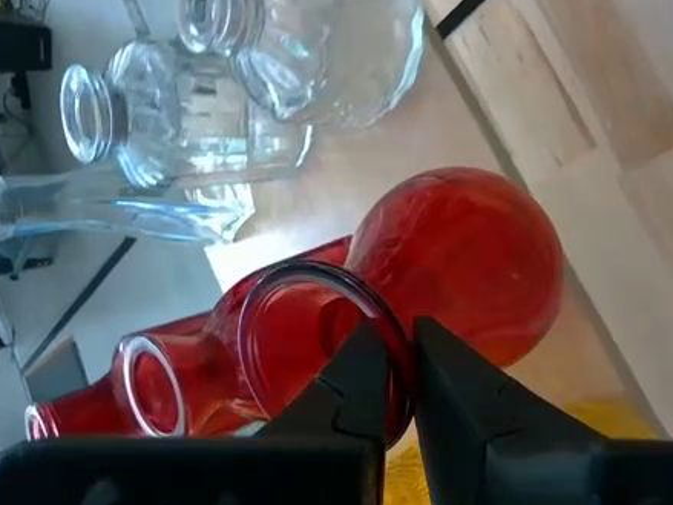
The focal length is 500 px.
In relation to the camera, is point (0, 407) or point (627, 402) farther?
point (0, 407)

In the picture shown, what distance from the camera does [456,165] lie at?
19.1 cm

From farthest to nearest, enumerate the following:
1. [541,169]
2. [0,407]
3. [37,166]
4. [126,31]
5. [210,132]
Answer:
[0,407] > [37,166] > [126,31] > [541,169] > [210,132]

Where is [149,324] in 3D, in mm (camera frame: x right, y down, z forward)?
(-1026, 397, 2777)

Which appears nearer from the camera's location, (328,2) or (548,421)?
(548,421)

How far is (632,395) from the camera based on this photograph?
0.16 meters

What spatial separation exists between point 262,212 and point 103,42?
3.04 metres

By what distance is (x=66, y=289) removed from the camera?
358.8 cm

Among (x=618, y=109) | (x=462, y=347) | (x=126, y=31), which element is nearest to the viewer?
(x=462, y=347)

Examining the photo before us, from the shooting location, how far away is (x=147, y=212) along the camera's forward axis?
247mm

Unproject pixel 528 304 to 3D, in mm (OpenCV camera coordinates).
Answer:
(50, 14, 126)

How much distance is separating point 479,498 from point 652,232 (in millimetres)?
270

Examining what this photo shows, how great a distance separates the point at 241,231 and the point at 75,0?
3369 mm

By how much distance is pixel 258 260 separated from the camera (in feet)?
0.93

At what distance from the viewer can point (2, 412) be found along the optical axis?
15.460ft

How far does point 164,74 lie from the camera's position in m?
0.19

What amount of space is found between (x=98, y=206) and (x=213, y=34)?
0.11 meters

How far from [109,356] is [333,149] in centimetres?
341.4

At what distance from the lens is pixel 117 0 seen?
8.576 feet

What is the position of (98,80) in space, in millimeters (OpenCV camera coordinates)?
(-84, -61, 180)

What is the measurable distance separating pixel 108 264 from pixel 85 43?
4.280ft

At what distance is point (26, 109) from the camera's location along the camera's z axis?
3514mm

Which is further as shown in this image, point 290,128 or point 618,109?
point 618,109
